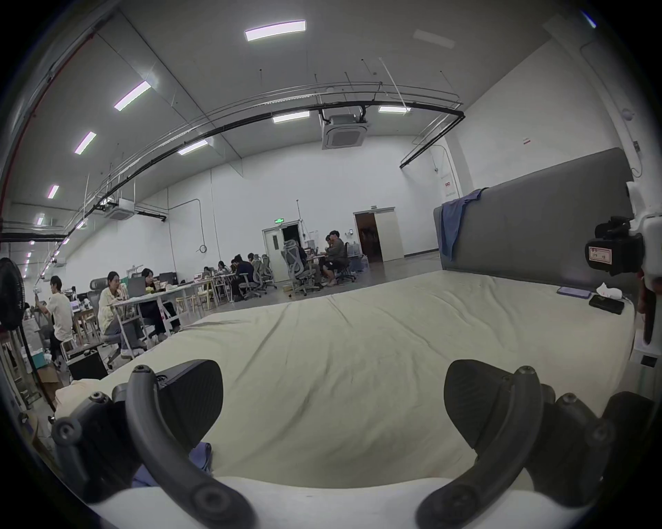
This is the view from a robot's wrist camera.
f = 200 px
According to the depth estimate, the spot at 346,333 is 70.2 cm from the camera.
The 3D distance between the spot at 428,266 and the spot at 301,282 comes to 323.4 cm.
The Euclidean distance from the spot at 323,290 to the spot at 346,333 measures 349.3 cm.
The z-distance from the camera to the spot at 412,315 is 72.0 cm.
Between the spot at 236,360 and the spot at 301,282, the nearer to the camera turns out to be the spot at 236,360.
